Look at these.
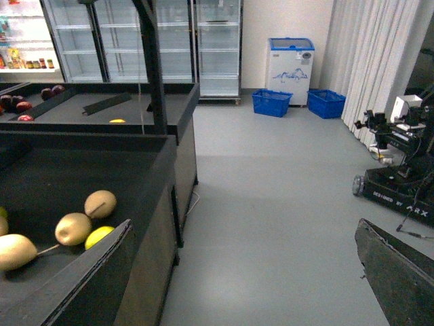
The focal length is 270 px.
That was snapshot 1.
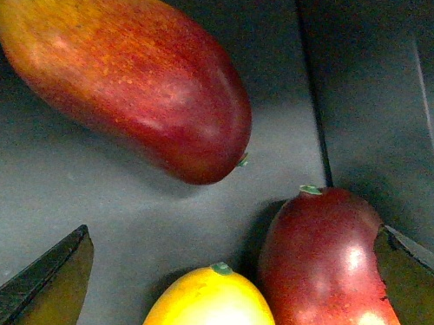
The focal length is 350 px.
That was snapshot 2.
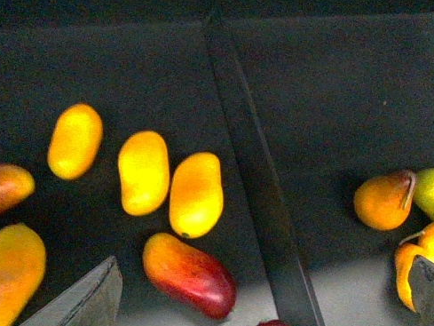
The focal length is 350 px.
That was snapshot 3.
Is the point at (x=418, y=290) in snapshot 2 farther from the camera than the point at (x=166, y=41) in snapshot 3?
no
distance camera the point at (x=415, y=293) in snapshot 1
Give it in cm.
7.4 cm
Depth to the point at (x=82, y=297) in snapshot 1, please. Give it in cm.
7.3 cm
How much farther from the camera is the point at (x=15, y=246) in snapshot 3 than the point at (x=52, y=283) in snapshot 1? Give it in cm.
30.2 cm
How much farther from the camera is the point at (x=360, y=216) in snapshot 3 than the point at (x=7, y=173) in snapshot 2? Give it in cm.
30.8 cm
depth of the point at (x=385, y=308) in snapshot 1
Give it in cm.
8.5 cm
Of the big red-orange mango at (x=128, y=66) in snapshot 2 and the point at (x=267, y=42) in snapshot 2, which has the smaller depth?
the big red-orange mango at (x=128, y=66) in snapshot 2
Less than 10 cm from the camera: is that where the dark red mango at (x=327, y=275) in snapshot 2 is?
no
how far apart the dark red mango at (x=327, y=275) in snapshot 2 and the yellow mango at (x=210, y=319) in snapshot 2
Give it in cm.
4.7 cm
